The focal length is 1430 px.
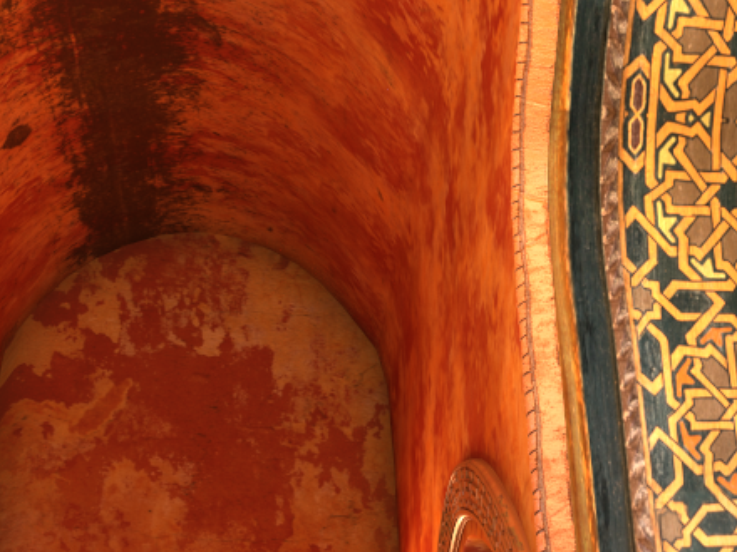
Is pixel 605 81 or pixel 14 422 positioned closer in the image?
pixel 605 81

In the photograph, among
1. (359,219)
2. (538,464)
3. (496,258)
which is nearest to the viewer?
(538,464)

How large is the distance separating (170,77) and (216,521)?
2373mm

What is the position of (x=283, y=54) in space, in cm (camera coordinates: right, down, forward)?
(-37, -100, 727)

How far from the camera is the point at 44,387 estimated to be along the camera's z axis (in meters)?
8.63

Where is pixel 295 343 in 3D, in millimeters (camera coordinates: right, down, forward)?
(-412, 402, 8864)

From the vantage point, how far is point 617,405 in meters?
4.10

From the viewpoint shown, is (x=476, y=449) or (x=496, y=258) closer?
(x=496, y=258)

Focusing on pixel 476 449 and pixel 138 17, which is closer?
pixel 476 449

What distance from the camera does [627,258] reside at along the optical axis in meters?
4.32

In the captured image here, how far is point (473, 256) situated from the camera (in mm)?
5682

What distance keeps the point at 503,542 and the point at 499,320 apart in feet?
2.60

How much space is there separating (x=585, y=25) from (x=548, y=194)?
1.60 ft

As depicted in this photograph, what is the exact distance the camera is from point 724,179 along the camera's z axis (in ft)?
14.4

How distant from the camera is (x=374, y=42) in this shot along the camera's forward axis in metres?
6.62

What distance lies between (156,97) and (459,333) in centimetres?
247

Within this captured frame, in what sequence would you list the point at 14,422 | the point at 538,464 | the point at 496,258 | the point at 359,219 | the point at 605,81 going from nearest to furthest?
1. the point at 538,464
2. the point at 605,81
3. the point at 496,258
4. the point at 359,219
5. the point at 14,422

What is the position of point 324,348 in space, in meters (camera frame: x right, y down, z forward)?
(-0.26, 0.43, 8.86)

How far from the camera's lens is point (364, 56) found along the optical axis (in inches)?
267

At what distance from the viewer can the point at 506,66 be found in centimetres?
498

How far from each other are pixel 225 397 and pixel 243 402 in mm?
101

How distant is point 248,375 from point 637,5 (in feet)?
16.0

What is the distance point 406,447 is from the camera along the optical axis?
7.95m
